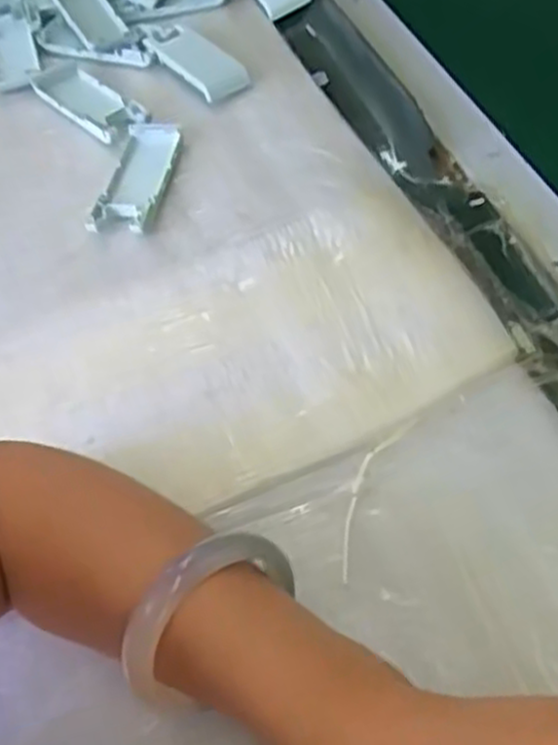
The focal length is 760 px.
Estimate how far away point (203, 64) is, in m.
0.584
